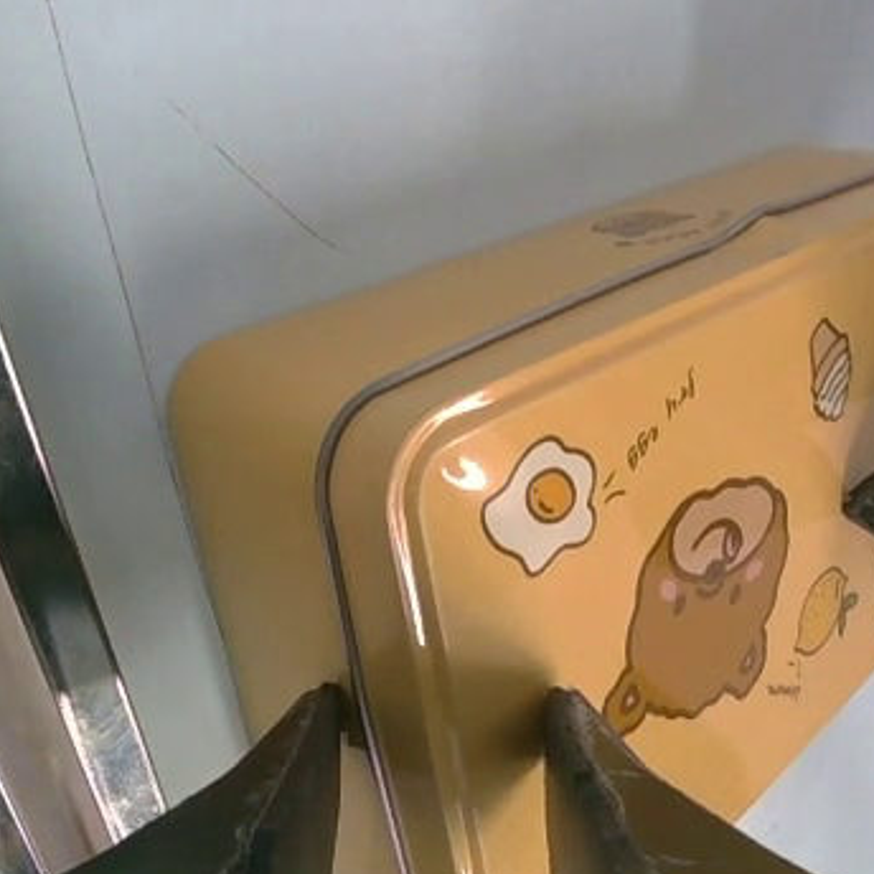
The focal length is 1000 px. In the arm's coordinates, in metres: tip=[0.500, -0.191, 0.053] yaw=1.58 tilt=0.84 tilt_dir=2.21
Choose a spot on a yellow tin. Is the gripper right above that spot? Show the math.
Yellow tin: at (511, 471)
Going straight down, the gripper lands at: (440, 702)
Offset right in the picture: about 0.000 m
Offset up in the picture: about 0.040 m
Picture right, in the arm's axes = (cos(yaw), sin(yaw)) = (cos(1.58), sin(1.58)) = (-0.009, 1.000)
Picture up, in the arm's axes = (-sin(yaw), cos(yaw)) = (-1.000, -0.009)
Move = offset right * picture right + offset up * picture up = 0.000 * (-0.009, 1.000) + 0.040 * (-1.000, -0.009) = (-0.040, 0.000) m
Goal = tip + move = (0.500, -0.191) + (-0.040, 0.000) = (0.460, -0.191) m
Length of the move = sqrt((-0.040)^2 + 0.000^2) = 0.040 m
Lined up (within 0.02 m)? 0.040 >= 0.02, so no
